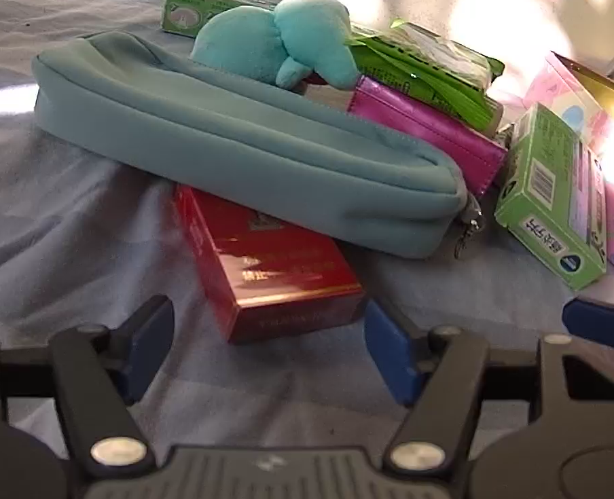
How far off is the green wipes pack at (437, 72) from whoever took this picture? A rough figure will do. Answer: Roughly 257 millimeters
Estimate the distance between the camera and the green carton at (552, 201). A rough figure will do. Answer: Roughly 275 millimeters
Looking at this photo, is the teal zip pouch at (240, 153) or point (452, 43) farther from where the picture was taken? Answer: Point (452, 43)
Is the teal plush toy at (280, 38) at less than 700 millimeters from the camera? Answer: Yes
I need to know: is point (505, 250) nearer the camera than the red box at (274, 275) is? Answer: No
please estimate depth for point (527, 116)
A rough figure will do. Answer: Roughly 339 millimeters
